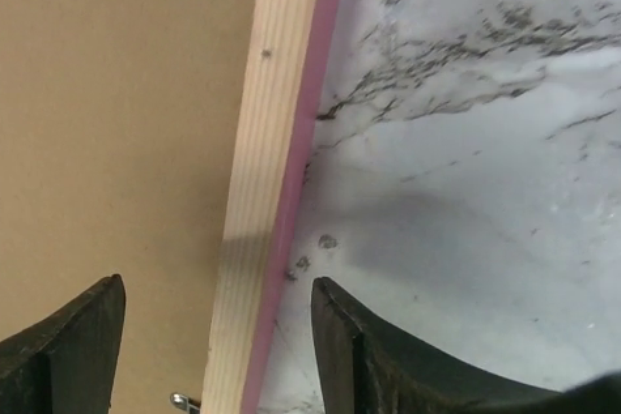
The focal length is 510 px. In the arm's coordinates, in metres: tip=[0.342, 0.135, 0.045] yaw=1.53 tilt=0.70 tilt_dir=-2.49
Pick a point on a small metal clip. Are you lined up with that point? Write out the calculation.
Small metal clip: at (181, 401)
Where the gripper would land, going straight down: (238, 270)
Error right in the picture ≈ -0.032 m
Error up in the picture ≈ -0.067 m
Picture right, in the arm's axes = (cos(yaw), sin(yaw)) = (cos(1.53), sin(1.53)) = (0.041, 0.999)
Picture up, in the arm's axes = (-sin(yaw), cos(yaw)) = (-0.999, 0.041)
Move = error right × picture right + error up × picture up = -0.032 × (0.041, 0.999) + (-0.067) × (-0.999, 0.041) = (0.066, -0.035) m
New position = tip + move = (0.342, 0.135) + (0.066, -0.035) = (0.408, 0.100) m
Distance to move = √(0.066² + (-0.035)²) = 0.075 m
Lined up (within 0.02 m)? 0.075 ≥ 0.02, so no
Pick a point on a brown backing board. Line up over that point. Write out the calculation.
Brown backing board: at (29, 67)
Where the gripper would land, going straight down: (238, 270)
Error right in the picture ≈ -0.083 m
Error up in the picture ≈ 0.061 m
Picture right, in the arm's axes = (cos(yaw), sin(yaw)) = (cos(1.53), sin(1.53)) = (0.041, 0.999)
Picture up, in the arm's axes = (-sin(yaw), cos(yaw)) = (-0.999, 0.041)
Move = error right × picture right + error up × picture up = -0.083 × (0.041, 0.999) + 0.061 × (-0.999, 0.041) = (-0.064, -0.080) m
New position = tip + move = (0.342, 0.135) + (-0.064, -0.080) = (0.278, 0.055) m
Distance to move = √((-0.064)² + (-0.080)²) = 0.102 m
Lined up already (within 0.02 m)? 0.102 ≥ 0.02, so no
